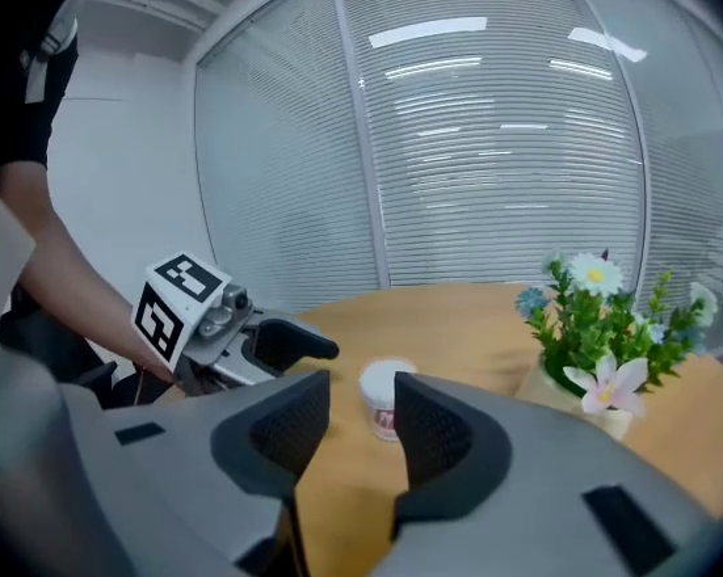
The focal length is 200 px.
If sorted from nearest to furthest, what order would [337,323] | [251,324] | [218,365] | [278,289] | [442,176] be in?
[218,365] < [251,324] < [337,323] < [442,176] < [278,289]

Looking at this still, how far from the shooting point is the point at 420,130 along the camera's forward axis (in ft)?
1.77

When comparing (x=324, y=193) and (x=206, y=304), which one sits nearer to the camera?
(x=206, y=304)

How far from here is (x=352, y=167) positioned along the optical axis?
0.66 metres

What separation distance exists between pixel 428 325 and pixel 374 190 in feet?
1.67

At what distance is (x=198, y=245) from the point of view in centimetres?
109.9

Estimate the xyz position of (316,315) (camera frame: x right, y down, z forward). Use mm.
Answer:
(-118, 72, 516)

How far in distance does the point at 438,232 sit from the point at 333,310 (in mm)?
442

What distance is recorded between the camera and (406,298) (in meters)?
0.54

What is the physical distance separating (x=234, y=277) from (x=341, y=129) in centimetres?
100.5

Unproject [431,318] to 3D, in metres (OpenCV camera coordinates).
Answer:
(0.154, 0.067, 0.426)

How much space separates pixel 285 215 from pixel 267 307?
0.54 m

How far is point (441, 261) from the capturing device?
2.226 ft

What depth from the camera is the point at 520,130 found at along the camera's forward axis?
424mm

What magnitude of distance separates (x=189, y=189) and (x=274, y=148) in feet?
2.55

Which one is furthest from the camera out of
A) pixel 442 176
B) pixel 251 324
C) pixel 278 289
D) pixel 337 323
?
pixel 278 289

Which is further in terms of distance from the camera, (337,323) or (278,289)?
(278,289)

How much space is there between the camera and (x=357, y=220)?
0.73m

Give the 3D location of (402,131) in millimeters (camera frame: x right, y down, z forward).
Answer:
(140, -538, 561)

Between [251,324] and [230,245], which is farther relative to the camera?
[230,245]

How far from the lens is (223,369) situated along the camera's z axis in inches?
5.38

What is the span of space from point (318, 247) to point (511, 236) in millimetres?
743

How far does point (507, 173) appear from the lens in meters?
0.50
